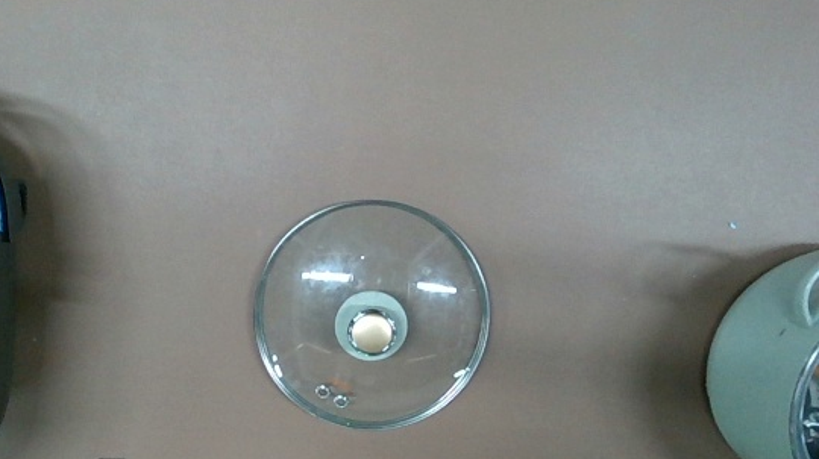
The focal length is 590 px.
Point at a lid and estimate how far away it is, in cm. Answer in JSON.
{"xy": [373, 314], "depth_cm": 54.3}
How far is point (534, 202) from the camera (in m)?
0.588
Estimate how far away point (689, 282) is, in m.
0.594
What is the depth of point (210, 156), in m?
0.590
